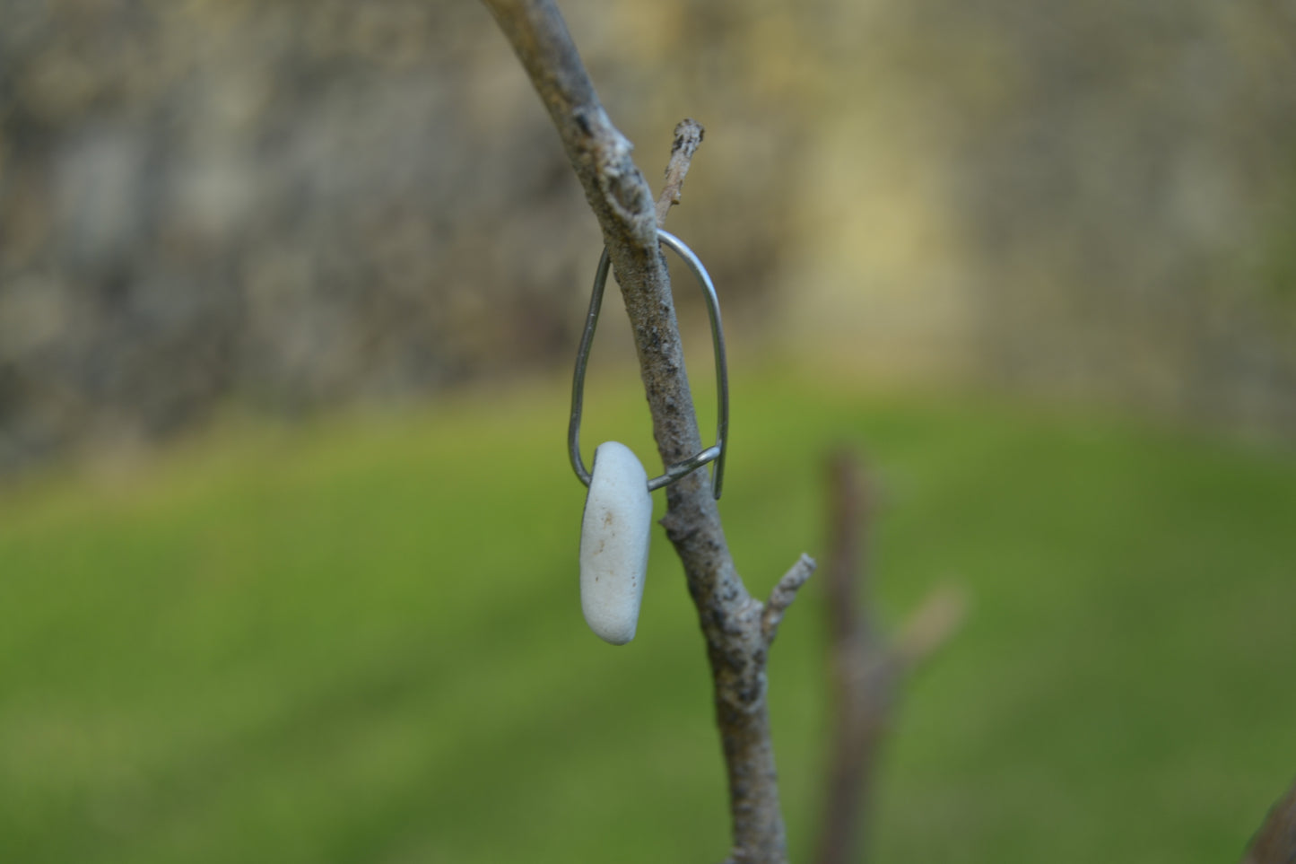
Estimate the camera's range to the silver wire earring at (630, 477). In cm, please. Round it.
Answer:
~19 centimeters.
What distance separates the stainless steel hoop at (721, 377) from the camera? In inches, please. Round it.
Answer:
~8 inches.
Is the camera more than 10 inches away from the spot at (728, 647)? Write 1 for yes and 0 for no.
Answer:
0
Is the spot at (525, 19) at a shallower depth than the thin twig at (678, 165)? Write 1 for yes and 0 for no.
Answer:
1
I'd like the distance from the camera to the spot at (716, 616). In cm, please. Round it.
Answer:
~19 centimeters.
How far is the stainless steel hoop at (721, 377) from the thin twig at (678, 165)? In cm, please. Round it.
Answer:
~3 centimeters.
